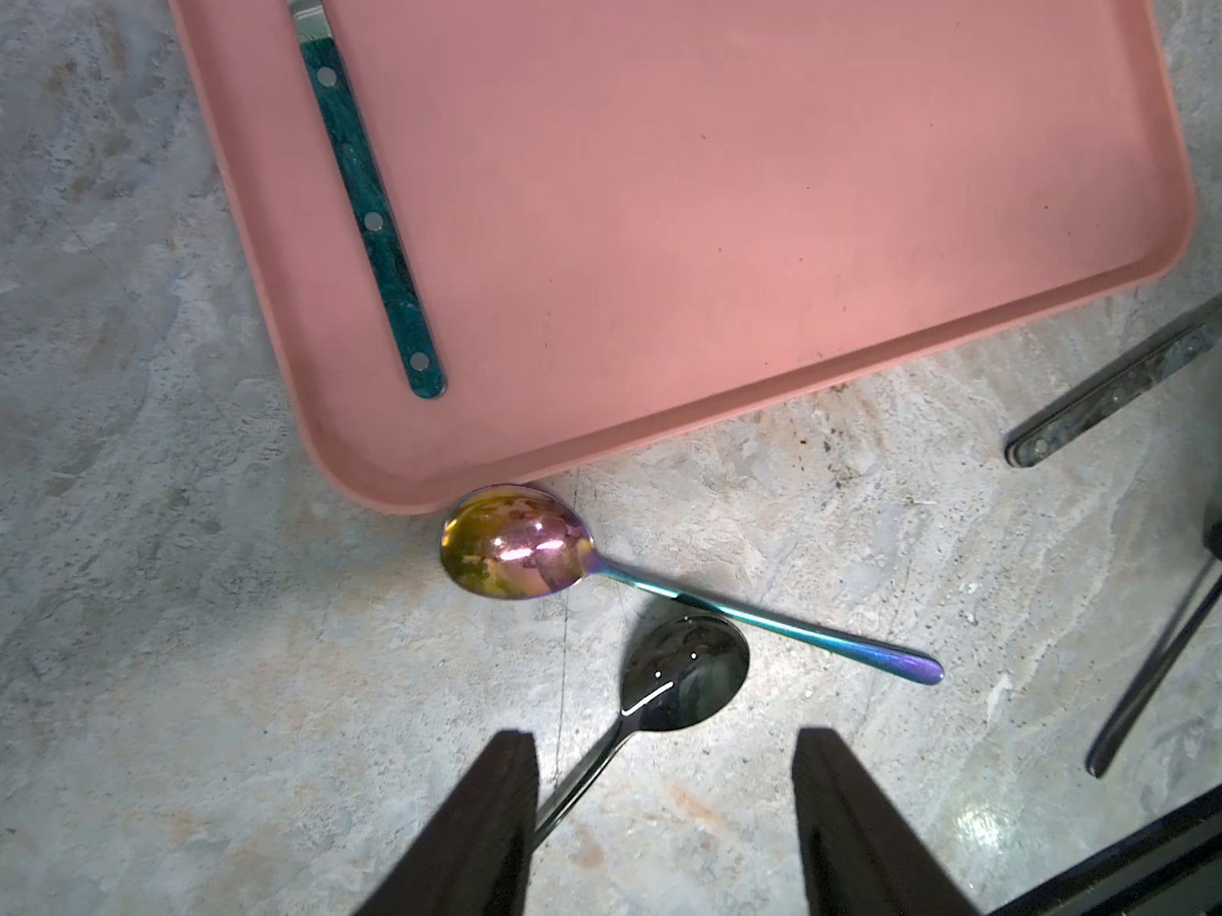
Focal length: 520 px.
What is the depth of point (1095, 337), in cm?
24.3
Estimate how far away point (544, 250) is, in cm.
19.7
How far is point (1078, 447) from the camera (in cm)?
24.0
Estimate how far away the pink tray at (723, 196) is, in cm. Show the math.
Physical size ≈ 38.9 cm
Opposite edges: (246, 248), (1182, 248)
Size in the image = 1182 - 246 = 936 px
Depth = focal length · physical size / size in the image = 520 · 38.9 / 936 = 21.6 cm
